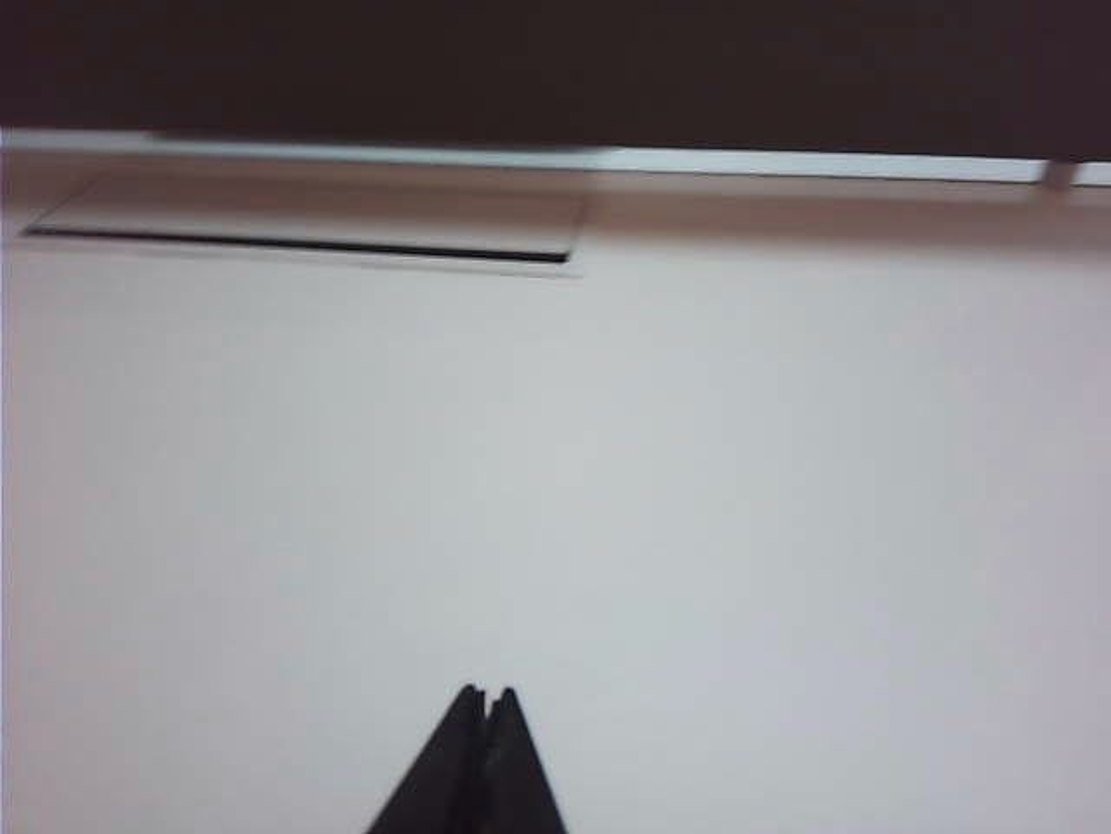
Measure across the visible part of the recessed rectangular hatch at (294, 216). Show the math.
True span ≈ 37.0 cm
Opposite edges: (59, 205), (576, 230)
Apparent span = √((576 − 59)² + (230 − 205)²) = 518 px
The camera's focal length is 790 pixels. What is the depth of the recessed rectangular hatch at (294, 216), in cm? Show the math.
Distance from the camera = focal length × true span ÷ apparent span = 790 × 37.0 ÷ 518 = 56.4 cm
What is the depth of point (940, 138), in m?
0.535
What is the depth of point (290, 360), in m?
0.412
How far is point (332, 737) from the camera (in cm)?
25.1
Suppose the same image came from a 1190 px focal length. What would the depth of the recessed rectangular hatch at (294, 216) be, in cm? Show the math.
Distance from the camera = focal length × true span ÷ apparent span = 1190 × 37.0 ÷ 518 = 85.0 cm
